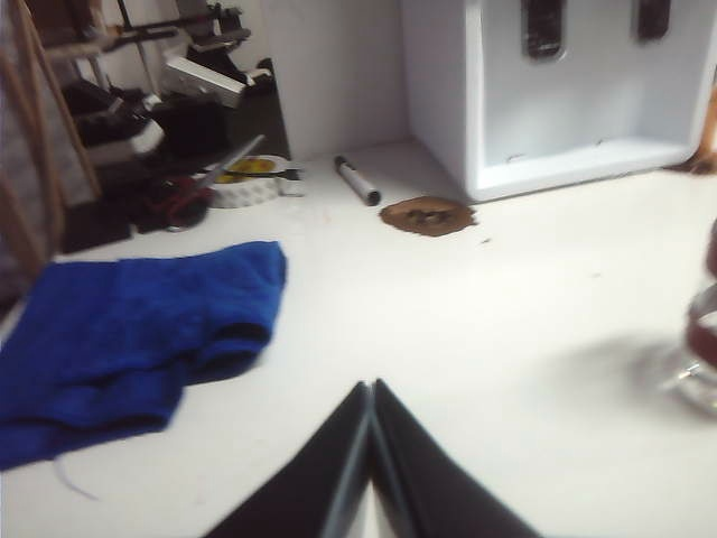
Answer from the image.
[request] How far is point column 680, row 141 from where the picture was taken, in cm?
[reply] 53.7 centimeters.
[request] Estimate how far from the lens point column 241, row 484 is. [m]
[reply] 0.281 meters.
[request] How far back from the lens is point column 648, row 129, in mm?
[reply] 556 millimeters.
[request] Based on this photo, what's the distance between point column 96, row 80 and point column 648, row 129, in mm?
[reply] 4035 millimeters.
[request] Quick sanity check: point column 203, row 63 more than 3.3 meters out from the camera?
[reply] Yes.
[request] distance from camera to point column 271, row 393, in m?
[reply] 0.336 meters.
